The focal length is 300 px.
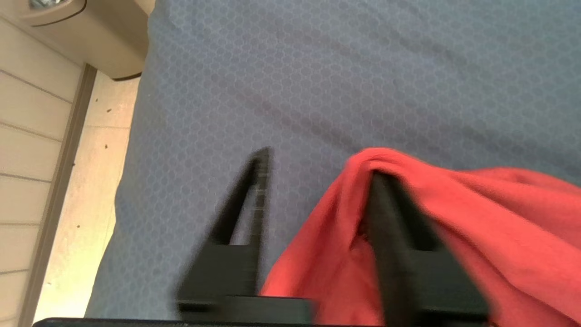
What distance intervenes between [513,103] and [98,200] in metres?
1.040

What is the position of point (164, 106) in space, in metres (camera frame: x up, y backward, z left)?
(0.045, -0.220, 0.094)

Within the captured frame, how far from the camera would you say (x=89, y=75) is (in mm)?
962

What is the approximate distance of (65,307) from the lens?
87.4 cm

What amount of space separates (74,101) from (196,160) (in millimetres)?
978

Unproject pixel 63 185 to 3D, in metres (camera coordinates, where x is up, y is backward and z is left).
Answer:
(-0.058, -0.926, 0.712)

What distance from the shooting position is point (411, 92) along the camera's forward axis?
185 millimetres

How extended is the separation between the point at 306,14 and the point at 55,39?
2.948 ft

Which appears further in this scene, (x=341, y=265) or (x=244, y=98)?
(x=244, y=98)

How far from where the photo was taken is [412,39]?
0.637 ft

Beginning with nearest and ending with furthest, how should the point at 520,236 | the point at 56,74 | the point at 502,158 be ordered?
the point at 520,236, the point at 502,158, the point at 56,74

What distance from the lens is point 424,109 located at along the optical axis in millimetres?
181

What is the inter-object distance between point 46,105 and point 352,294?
1055 millimetres

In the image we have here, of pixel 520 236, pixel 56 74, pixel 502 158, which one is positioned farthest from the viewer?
pixel 56 74

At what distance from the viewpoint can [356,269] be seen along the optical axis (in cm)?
13.3

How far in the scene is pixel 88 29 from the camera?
77.8 cm

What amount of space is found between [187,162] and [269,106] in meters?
0.067

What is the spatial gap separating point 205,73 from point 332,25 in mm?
97

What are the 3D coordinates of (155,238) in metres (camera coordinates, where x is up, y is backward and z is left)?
(-0.047, -0.196, 0.089)

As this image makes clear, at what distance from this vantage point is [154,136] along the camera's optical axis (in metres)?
0.216

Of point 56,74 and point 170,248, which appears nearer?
point 170,248

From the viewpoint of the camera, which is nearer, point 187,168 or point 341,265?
point 341,265

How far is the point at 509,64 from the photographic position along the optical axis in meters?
0.178
